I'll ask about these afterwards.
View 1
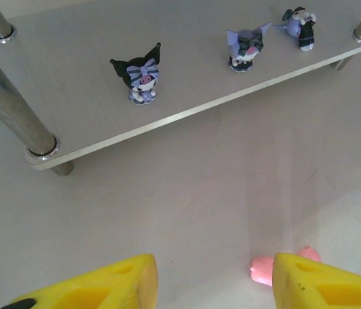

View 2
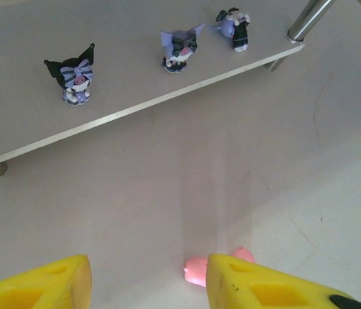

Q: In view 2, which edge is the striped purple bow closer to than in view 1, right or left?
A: left
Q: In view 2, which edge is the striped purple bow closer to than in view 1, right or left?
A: left
